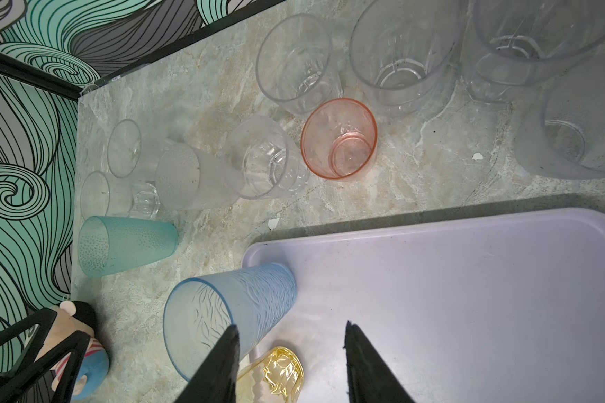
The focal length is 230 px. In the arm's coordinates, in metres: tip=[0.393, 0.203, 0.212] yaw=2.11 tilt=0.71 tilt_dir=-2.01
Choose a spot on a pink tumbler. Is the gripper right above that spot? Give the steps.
Pink tumbler: pixel (339, 138)
Where the gripper would land: (361, 266)
Offset right in the picture ≈ -0.021 m
Offset up in the picture ≈ 0.148 m
Picture right, in the arm's axes = (cos(yaw), sin(yaw)) = (cos(2.11), sin(2.11)) = (-0.513, 0.858)
Picture up, in the arm's axes = (-sin(yaw), cos(yaw)) = (-0.858, -0.513)
Move = offset right * picture right + offset up * picture up = -0.021 * (-0.513, 0.858) + 0.148 * (-0.858, -0.513) = (-0.116, -0.094) m
Target = tip + move = (0.393, 0.203) + (-0.116, -0.094) = (0.277, 0.109) m
Distance to move = sqrt((-0.116)^2 + (-0.094)^2) = 0.149 m
Lined up (within 0.02 m)? 0.149 >= 0.02, so no
